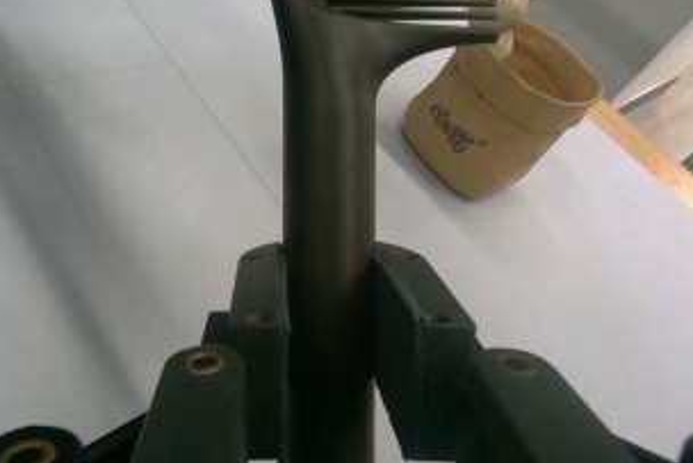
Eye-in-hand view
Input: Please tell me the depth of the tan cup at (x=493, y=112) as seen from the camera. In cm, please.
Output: Approximately 25.9 centimeters.
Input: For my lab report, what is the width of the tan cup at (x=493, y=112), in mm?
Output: Approximately 71 millimeters.
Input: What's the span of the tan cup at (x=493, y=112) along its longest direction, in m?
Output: Approximately 0.100 meters.
